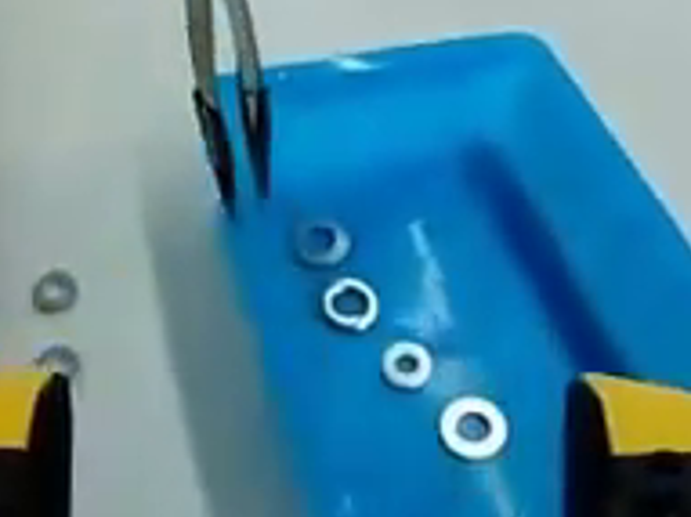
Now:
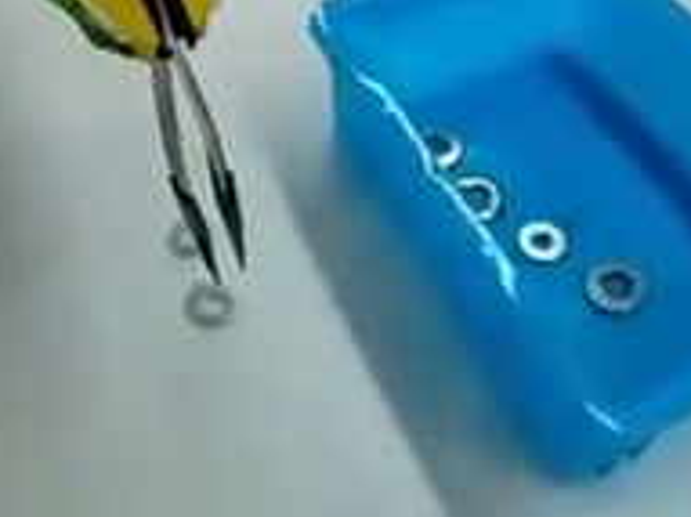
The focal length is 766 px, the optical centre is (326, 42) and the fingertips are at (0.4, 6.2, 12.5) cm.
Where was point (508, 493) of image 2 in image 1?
out of view
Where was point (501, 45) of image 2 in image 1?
[421, 134]
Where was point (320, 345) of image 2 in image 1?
[152, 434]
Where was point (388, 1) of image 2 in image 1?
[310, 80]
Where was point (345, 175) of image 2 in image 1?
[213, 257]
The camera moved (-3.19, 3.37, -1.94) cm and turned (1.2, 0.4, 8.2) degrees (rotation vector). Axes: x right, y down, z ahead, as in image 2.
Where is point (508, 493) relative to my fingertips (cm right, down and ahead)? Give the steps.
In image 1: out of view, so can't triangulate
Depth by eye ≈ 17.0 cm
Right of the camera ≈ 4.7 cm
Down from the camera ≈ 11.7 cm
Offset = (right, down, depth) - fingertips = (4.7, 11.7, 17.0) - (0.4, 6.2, 12.5) = (4.3, 5.5, 4.5) cm
Would the fingertips close on that exact spot? no
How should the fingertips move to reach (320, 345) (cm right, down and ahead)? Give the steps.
In image 1: (152, 434)
Lens distortion: too large to triangulate
Depth by eye ≈ 20.9 cm
Right of the camera ≈ -0.2 cm
Down from the camera ≈ 8.8 cm
Offset = (right, down, depth) - fingertips = (-0.2, 8.8, 20.9) - (0.4, 6.2, 12.5) = (-0.6, 2.6, 8.4) cm
Would the fingertips close on that exact spot? no
